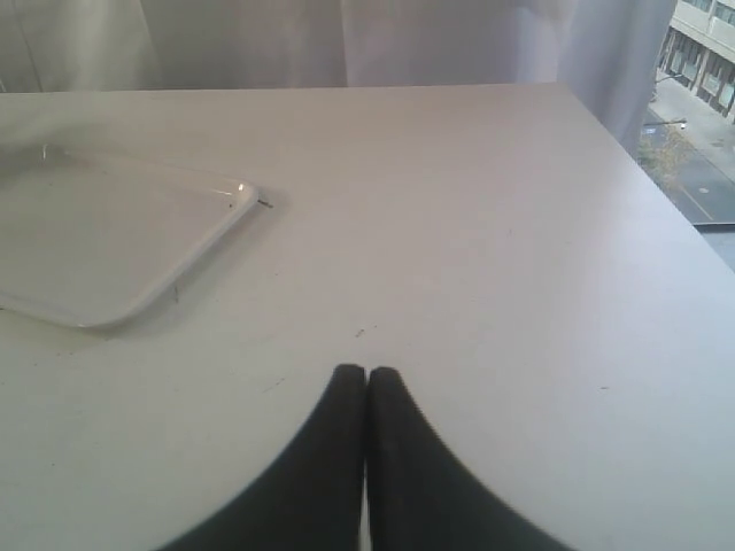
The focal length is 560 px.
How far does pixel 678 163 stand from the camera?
2.070 m

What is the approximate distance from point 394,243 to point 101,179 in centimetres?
28.4

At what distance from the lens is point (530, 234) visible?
0.415 metres

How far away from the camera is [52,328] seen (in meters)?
0.359

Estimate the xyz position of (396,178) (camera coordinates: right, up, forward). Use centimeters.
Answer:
(2.7, 6.5, 49.5)

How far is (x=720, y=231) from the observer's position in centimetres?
175.9

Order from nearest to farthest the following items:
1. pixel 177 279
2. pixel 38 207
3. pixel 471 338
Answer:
pixel 471 338 < pixel 177 279 < pixel 38 207

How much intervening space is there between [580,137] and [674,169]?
68.97 inches

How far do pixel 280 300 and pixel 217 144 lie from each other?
0.852 ft

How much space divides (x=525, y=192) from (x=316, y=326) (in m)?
0.221

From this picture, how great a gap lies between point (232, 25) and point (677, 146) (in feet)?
6.557

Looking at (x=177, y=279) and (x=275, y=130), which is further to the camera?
(x=275, y=130)

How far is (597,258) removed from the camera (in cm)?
38.9

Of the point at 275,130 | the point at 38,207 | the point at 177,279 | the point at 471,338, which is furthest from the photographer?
the point at 275,130

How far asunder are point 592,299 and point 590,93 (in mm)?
461

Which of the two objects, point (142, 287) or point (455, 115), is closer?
point (142, 287)

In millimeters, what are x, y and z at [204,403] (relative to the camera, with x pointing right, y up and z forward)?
(-86, -81, 304)

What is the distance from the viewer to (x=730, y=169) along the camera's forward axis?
2.015m

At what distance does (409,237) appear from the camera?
16.60 inches

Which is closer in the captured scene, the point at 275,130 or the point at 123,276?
the point at 123,276

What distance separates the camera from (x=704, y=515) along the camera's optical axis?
0.242 m

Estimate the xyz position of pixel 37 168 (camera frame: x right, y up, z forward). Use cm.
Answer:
(-30.9, 8.0, 53.8)

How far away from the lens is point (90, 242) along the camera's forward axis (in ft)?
1.422
